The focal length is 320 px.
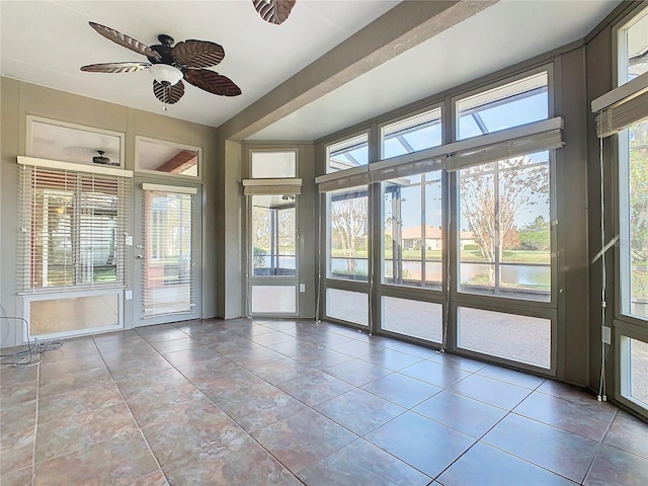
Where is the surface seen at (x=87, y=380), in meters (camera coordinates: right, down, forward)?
(-2.06, 1.20, 2.83)

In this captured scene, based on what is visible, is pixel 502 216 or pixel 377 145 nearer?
pixel 502 216

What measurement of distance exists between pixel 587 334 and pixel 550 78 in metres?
2.26

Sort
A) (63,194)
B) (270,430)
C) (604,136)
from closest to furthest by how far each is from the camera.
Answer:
(270,430), (604,136), (63,194)

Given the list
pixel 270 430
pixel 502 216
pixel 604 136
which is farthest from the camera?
pixel 502 216

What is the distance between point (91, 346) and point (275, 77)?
3723 millimetres

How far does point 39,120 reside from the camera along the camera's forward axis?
3900 mm

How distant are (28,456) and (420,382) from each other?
8.76ft

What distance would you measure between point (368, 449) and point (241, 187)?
4.27 m

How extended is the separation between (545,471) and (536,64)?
3222mm

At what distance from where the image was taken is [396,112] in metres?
4.16

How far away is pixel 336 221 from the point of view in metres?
5.07

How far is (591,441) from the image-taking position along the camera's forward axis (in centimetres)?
194

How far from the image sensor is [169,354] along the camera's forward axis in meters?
3.48

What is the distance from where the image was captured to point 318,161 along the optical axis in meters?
5.22

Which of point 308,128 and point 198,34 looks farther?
point 308,128

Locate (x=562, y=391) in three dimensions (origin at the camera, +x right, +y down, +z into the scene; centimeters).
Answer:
(194, 121, 264)

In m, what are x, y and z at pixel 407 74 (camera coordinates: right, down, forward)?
(0.86, -1.73, 3.32)

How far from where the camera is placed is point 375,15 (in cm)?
259

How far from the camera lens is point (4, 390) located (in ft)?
8.61

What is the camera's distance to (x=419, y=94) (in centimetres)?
375

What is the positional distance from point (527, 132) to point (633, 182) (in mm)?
918
